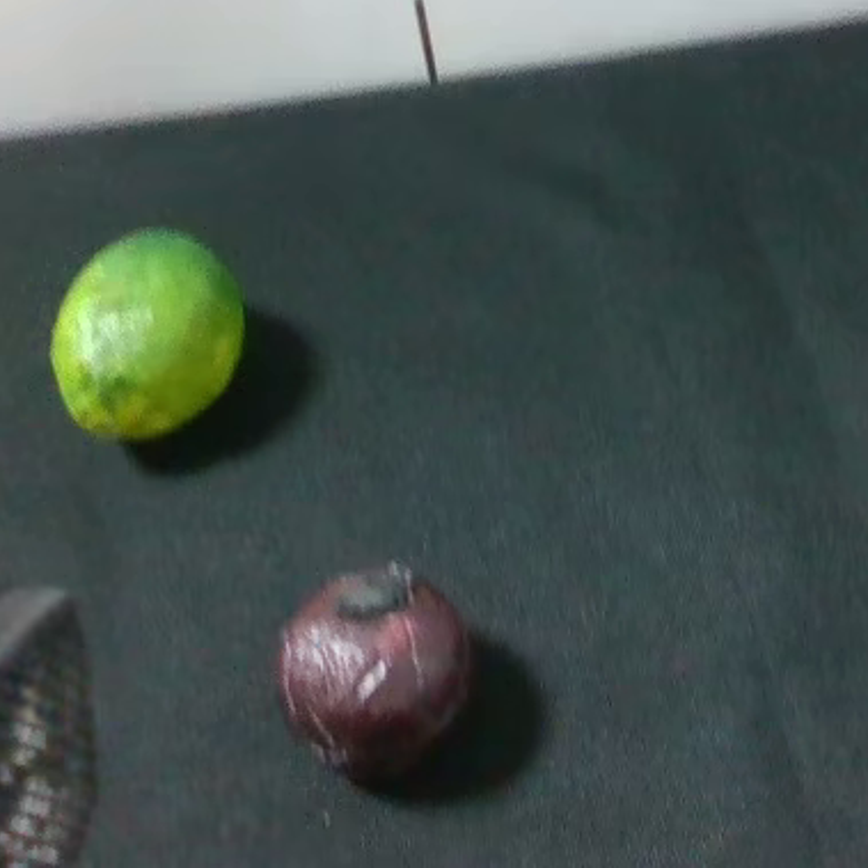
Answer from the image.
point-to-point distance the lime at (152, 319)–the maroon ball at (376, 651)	16.8 centimetres.
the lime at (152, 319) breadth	7.6 centimetres.
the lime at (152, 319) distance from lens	50.0 centimetres.
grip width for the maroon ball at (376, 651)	5.5 centimetres.
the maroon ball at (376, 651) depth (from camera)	40.1 centimetres.
